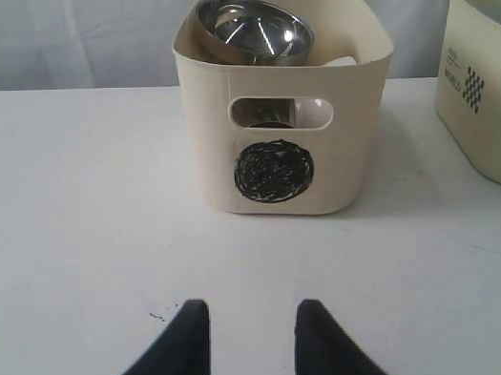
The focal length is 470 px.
> Which is closer to the manipulator's fingertips, the shiny steel bowl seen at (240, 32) or the circle-marked bin seen at (253, 171)? Answer in JSON.
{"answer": "circle-marked bin"}
